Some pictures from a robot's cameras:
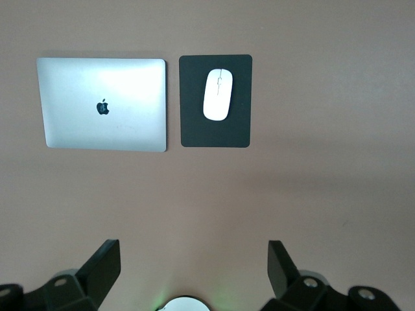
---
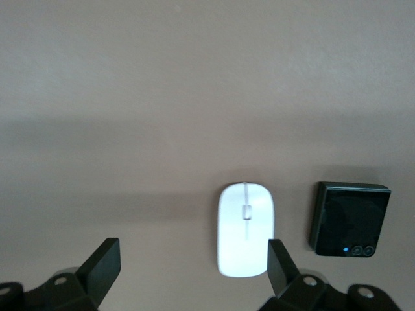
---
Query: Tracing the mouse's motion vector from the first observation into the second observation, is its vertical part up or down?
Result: down
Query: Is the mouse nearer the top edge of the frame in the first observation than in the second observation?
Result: yes
